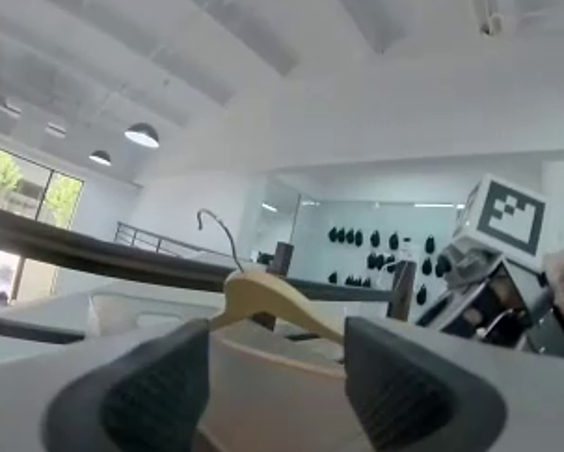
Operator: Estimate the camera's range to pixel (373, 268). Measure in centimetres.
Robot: 436.1 centimetres
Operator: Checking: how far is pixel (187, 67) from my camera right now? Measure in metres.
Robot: 3.890 metres
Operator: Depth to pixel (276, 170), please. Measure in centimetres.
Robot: 345.4 centimetres
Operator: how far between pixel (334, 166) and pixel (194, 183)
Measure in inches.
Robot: 121.3 inches
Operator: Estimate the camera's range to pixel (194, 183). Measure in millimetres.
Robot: 5067 millimetres
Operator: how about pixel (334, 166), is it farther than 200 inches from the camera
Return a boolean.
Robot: False
